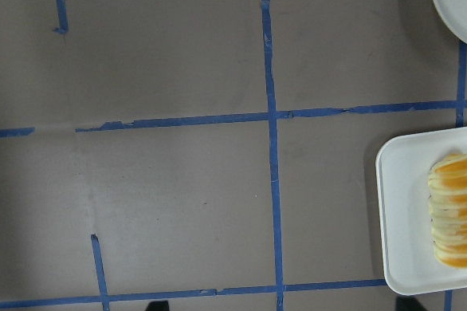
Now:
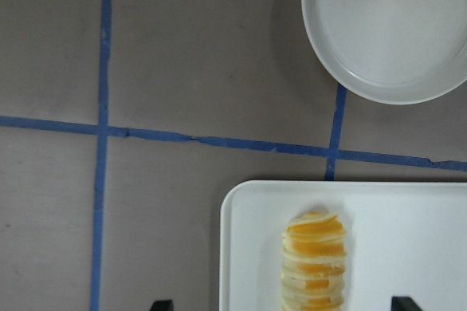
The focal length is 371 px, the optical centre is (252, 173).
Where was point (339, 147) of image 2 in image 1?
[466, 98]
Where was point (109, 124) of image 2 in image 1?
[277, 109]
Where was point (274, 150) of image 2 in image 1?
[412, 109]
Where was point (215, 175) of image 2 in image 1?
[365, 138]
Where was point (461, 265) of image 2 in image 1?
out of view
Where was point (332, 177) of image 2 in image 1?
[462, 124]
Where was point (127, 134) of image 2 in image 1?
[291, 115]
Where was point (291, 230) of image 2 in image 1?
[439, 171]
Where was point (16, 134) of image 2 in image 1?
[206, 130]
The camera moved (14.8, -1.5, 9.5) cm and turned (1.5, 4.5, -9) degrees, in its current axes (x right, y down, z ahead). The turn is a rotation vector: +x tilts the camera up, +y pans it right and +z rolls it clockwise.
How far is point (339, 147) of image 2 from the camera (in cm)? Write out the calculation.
In image 1: (466, 98)
Lens distortion: small
With the camera's turn undone = (466, 98) rotated by (-1.5, -4.5, 9) degrees = (436, 141)
Disparity in x = 436 - 339 = 97 px
Pixels from centre = 436 - 252 = 184 px
Depth = (focal length * move right - pixels from centre * move ahead) / disparity = (371 * 14.8 - 184 * 9.5) / 97 = (5490.8 - 1748) / 97 = 3742.8 / 97 = 38.6 cm
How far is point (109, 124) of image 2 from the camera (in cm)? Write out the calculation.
In image 1: (277, 109)
Lens distortion: small
With the camera's turn undone = (277, 109) rotated by (-1.5, -4.5, 9) degrees = (257, 121)
Disparity in x = 257 - 109 = 148 px
Pixels from centre = 257 - 252 = 5 px
Depth = (focal length * move right - pixels from centre * move ahead) / disparity = (371 * 14.8 - 5 * 9.5) / 148 = (5490.8 - 47.5) / 148 = 5443.3 / 148 = 36.8 cm
